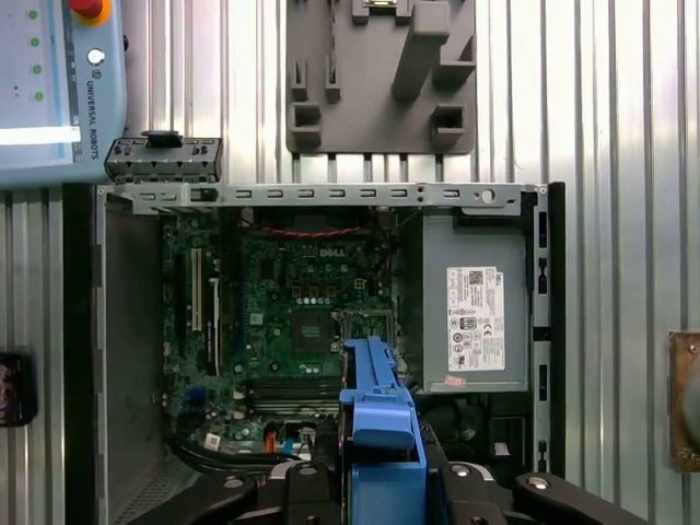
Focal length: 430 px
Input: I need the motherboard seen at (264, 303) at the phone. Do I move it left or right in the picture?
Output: Left.
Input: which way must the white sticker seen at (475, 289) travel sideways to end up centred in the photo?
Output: Left.
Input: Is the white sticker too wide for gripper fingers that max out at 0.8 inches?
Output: Yes.
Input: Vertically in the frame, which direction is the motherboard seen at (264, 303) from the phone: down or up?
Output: Up.
